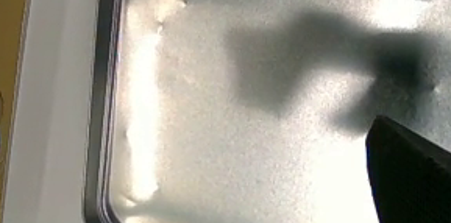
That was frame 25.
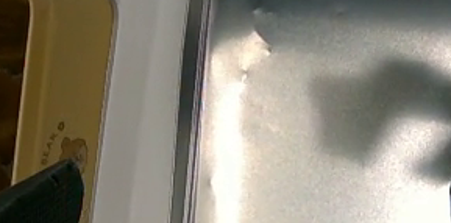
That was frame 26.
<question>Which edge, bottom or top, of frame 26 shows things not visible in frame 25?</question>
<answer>top</answer>
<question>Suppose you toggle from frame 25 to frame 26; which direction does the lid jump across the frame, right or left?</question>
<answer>right</answer>
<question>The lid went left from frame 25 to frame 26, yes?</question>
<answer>no</answer>
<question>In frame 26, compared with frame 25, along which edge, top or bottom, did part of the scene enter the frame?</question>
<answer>top</answer>
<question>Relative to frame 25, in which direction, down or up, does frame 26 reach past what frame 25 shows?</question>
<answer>up</answer>
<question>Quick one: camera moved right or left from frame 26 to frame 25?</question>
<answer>right</answer>
